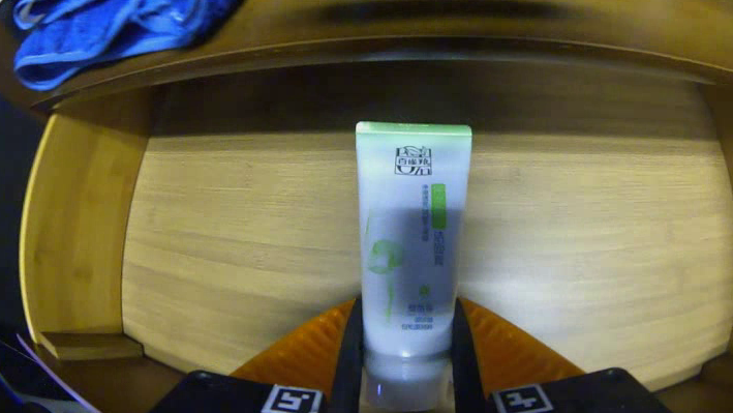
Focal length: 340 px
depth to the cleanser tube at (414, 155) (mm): 108
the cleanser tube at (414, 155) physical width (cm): 3.3
